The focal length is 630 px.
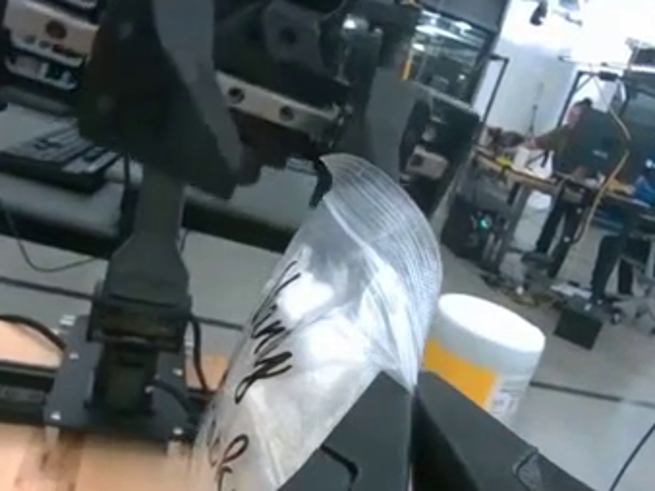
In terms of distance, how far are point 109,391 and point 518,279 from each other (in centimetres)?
461.3

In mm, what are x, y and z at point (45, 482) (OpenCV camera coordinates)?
(-228, 193, 505)

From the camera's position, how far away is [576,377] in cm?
351.4

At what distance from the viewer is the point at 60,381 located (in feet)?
1.942

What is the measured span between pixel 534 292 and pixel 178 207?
4.477 m

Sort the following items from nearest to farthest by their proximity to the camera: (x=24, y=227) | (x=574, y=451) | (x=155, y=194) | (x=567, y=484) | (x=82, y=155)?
(x=567, y=484) → (x=155, y=194) → (x=24, y=227) → (x=82, y=155) → (x=574, y=451)

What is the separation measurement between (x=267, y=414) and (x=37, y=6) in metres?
0.157

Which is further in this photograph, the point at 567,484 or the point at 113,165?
the point at 113,165

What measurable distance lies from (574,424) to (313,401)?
318.9 cm

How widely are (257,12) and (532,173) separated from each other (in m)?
5.131

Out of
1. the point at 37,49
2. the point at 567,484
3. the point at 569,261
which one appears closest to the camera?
the point at 567,484

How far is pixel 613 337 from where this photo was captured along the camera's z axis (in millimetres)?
4477

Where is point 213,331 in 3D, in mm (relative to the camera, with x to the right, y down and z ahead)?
(-502, 386, 2793)

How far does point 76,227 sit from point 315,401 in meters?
0.863

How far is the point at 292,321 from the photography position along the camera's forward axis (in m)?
0.119

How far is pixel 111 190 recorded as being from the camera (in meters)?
1.054

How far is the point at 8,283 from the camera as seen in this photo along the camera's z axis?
257.3cm

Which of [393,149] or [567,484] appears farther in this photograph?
[393,149]

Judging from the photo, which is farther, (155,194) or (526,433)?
(526,433)

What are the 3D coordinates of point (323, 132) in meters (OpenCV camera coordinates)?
(-0.001, -0.043, 0.246)

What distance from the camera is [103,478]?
20.77 inches

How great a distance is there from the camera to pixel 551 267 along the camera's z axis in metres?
4.902

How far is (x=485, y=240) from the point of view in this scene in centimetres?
516.8
